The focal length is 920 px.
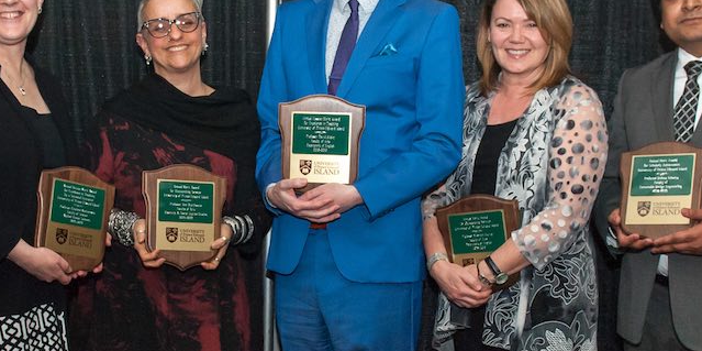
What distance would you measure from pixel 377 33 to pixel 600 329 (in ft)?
4.98

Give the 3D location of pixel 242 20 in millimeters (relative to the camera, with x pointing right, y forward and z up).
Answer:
(-382, 3204, 543)

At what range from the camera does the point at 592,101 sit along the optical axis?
2.47 meters

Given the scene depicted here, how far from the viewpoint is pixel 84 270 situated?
2363 millimetres

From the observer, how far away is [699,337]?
2.48m

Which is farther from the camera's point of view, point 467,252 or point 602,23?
point 602,23

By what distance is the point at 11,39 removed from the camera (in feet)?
7.77

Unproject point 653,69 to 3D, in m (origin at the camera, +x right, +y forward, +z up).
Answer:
(0.86, 2.72, 0.30)

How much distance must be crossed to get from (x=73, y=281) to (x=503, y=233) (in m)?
1.24

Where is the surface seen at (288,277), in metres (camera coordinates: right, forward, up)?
(-0.18, 2.58, -0.29)

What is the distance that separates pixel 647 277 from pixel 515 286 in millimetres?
385

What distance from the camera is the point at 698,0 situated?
257 centimetres

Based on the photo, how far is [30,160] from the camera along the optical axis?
91.5 inches

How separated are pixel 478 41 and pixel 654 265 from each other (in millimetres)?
794

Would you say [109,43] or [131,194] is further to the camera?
[109,43]

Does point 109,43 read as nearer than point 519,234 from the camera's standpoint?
No

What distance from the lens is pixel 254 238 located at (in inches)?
103

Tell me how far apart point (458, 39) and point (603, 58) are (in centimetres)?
96

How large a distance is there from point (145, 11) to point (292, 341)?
3.38 ft

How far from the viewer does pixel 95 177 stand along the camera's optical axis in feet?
7.71

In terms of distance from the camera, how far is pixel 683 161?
95.3 inches
